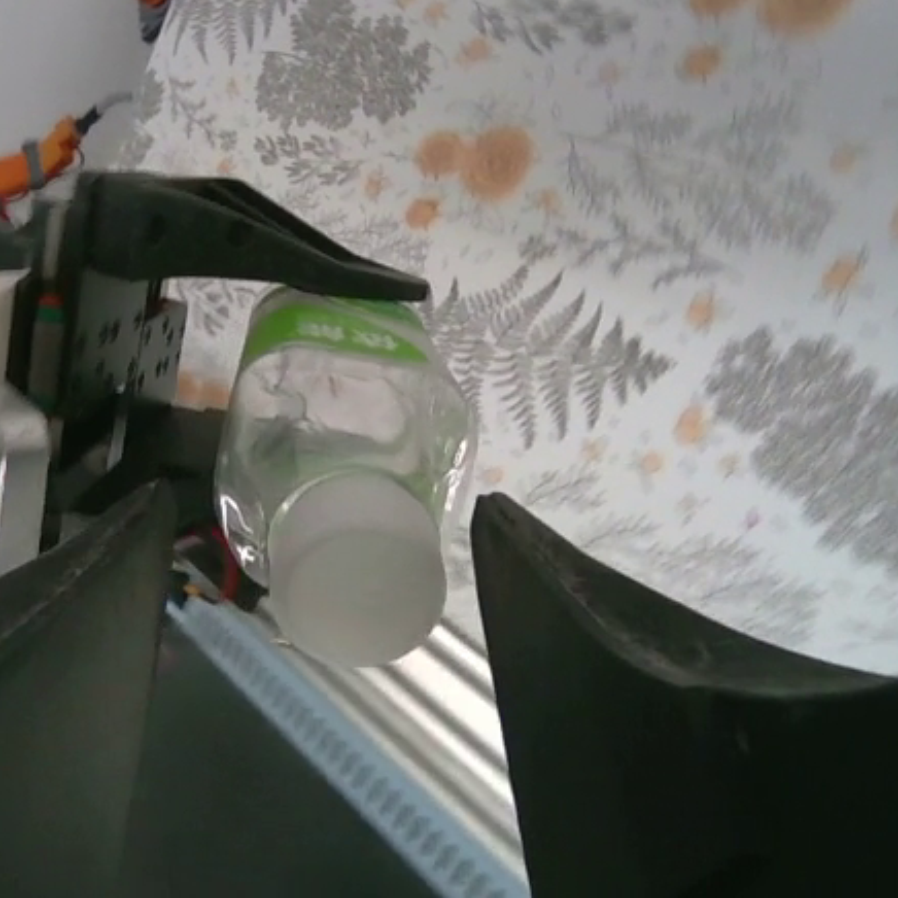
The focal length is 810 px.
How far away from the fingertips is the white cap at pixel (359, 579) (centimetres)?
1.6 centimetres.
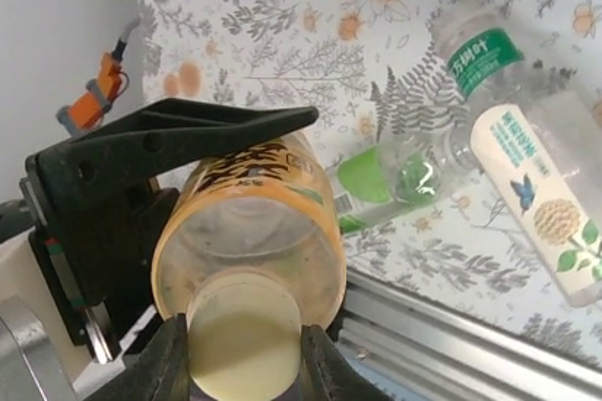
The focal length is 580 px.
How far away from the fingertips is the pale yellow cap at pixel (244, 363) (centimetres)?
0.8 centimetres.
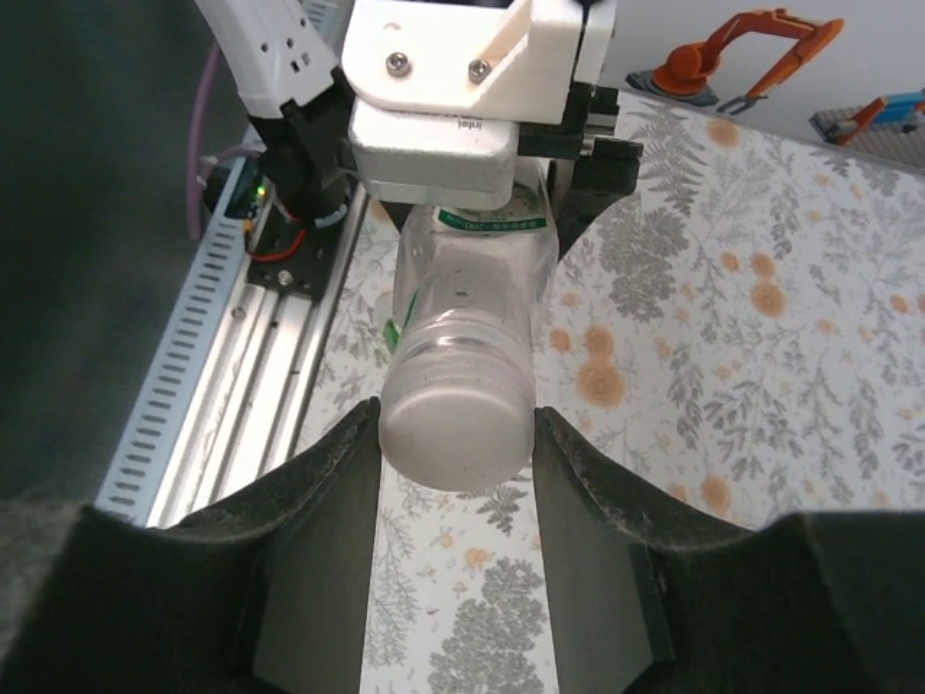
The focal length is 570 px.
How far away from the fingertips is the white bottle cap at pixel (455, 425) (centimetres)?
1.4 centimetres.
